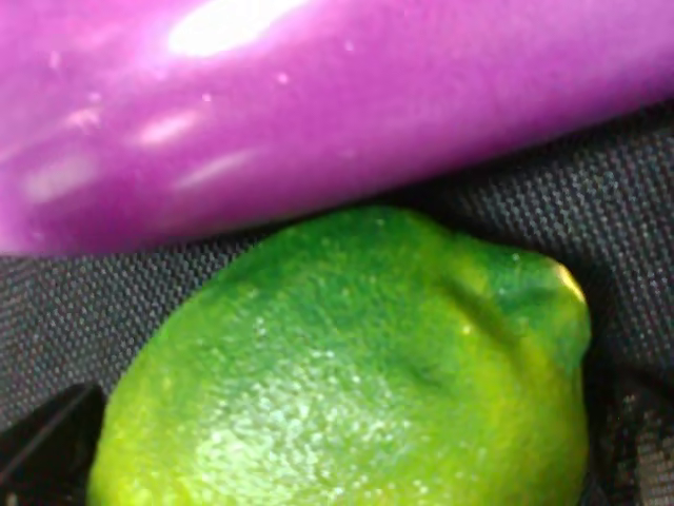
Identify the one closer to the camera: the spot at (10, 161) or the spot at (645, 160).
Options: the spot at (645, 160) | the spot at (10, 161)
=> the spot at (10, 161)
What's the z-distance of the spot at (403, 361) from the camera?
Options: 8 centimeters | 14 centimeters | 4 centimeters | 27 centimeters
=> 8 centimeters
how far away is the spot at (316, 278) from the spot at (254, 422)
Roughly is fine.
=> 2 centimeters
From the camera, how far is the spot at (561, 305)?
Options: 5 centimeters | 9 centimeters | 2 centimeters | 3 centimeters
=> 9 centimeters
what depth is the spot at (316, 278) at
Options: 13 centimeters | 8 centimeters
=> 8 centimeters
